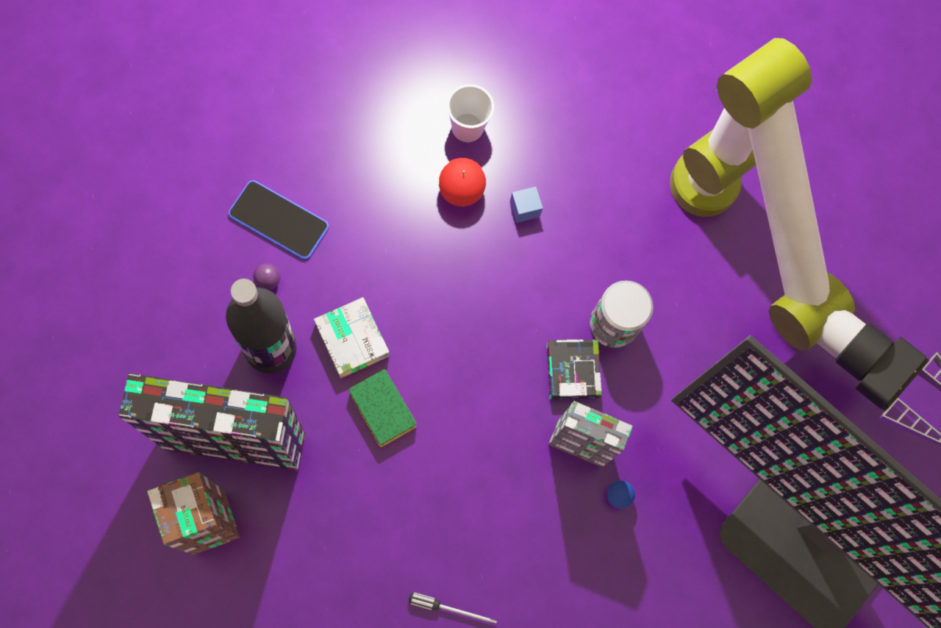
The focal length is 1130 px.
From where this photo was taken, how far away is the block at <526, 204>?
[A] 22.5 ft
[B] 2.8 ft
[C] 11.2 ft
[D] 5.6 ft
[D] 5.6 ft
What's the range from the camera to the box at <573, 369>?
[A] 11.3 ft
[B] 5.4 ft
[B] 5.4 ft
How far apart are the block at <526, 204> and the spot at pixel <565, 418> in real space, point to point?
[A] 2.5 ft
[B] 11.2 ft
[C] 5.3 ft
[D] 1.2 ft
[D] 1.2 ft
The phone at <278, 220> is how far from the camera?
[A] 5.6 ft
[B] 2.7 ft
[C] 1.3 ft
[D] 0.7 ft
[A] 5.6 ft
Which is the more distant of the spot at pixel <812, 55> and the spot at pixel <40, 597>?
[A] the spot at pixel <812, 55>
[B] the spot at pixel <40, 597>
[A] the spot at pixel <812, 55>
Depth of the spot at pixel <565, 418> from the viewer?
[A] 7.1 ft
[B] 5.0 ft
[C] 10.2 ft
[D] 14.6 ft
[B] 5.0 ft
the spot at pixel <308, 150> or the spot at pixel <782, 487> nearer to camera
[A] the spot at pixel <782, 487>
[B] the spot at pixel <308, 150>
[A] the spot at pixel <782, 487>
